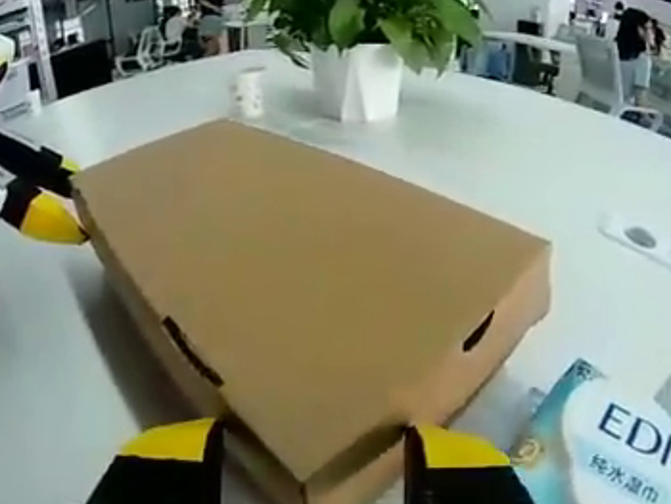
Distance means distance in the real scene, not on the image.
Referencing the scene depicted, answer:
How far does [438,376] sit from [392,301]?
3.2 cm

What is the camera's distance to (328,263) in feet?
0.51

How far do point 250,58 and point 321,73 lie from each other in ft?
3.01

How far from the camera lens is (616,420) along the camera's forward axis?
0.403 ft

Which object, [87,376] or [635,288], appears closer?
[87,376]

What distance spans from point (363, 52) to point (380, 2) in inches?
3.19

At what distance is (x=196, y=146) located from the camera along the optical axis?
10.40 inches

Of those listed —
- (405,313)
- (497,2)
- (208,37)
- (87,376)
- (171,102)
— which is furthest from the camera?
(208,37)

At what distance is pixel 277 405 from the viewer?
106 mm

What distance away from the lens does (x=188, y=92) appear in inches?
35.69

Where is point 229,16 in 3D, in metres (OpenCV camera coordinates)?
(-1.467, -3.320, 4.867)

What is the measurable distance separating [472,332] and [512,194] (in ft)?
1.11

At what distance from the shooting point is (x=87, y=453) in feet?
0.57

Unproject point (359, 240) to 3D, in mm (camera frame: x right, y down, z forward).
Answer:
(10, -5, 168)

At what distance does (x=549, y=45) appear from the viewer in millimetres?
2677

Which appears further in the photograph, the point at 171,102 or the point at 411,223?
the point at 171,102

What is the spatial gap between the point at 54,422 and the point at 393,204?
0.771 feet

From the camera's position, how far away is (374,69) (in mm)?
569

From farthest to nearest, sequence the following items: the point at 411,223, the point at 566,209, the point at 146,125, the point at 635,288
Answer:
the point at 146,125 → the point at 566,209 → the point at 635,288 → the point at 411,223

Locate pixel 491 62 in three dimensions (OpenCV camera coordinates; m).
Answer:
(1.699, -2.006, 3.771)

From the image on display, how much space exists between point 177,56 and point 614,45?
186.60 inches

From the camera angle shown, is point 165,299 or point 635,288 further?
point 635,288

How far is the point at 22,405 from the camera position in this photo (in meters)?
0.19
